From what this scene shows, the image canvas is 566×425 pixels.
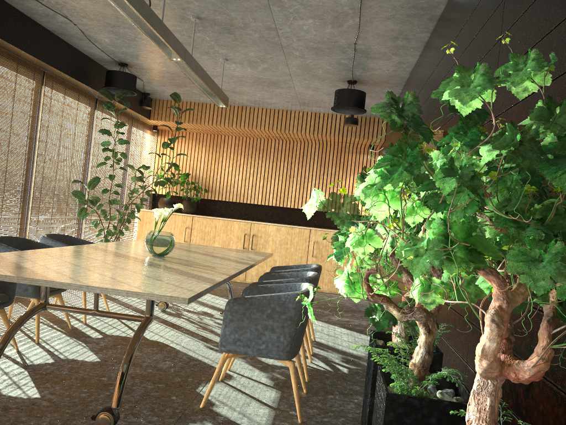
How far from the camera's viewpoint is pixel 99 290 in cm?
290

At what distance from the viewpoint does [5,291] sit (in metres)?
4.37

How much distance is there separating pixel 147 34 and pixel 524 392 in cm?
384

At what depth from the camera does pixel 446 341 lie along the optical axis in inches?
123

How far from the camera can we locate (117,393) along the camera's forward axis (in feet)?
10.2

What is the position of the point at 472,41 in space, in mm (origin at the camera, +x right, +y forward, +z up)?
(1261, 3255, 1132)

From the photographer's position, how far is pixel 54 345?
15.4ft

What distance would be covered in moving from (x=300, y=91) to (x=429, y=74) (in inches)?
133

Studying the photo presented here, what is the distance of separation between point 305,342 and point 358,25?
10.8ft

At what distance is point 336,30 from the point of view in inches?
207

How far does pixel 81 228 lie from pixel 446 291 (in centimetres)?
772

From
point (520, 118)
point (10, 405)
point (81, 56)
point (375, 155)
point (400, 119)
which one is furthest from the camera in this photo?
point (375, 155)

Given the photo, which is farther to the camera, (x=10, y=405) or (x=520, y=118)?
(x=10, y=405)

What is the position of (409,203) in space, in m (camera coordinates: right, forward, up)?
(0.37, 1.43, 0.03)

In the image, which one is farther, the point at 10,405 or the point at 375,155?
the point at 375,155

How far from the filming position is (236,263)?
16.4 ft

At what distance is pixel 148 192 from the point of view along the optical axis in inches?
331

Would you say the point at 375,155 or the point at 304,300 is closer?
the point at 304,300

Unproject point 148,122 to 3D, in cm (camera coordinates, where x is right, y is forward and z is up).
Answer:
(-274, 1001, 185)

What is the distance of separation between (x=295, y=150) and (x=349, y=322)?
4.57m

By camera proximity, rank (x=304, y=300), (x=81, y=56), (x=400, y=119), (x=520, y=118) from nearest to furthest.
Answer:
(x=400, y=119)
(x=304, y=300)
(x=520, y=118)
(x=81, y=56)

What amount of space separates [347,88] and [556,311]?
21.7ft

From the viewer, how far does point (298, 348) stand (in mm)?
3655
